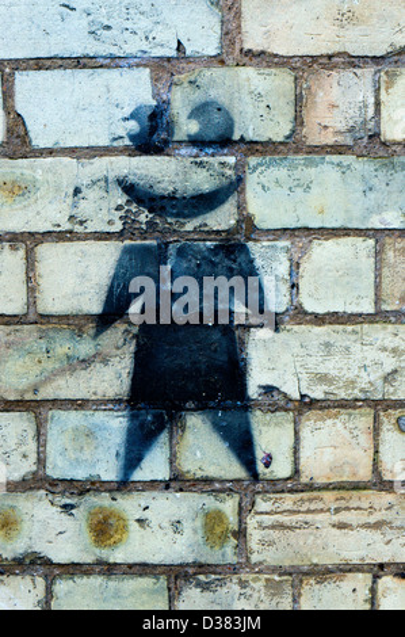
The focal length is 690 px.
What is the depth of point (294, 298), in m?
0.606
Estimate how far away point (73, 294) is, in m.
0.606
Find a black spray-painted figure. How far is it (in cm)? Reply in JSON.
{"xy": [184, 347], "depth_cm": 60.9}
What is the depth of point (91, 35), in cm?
58.8
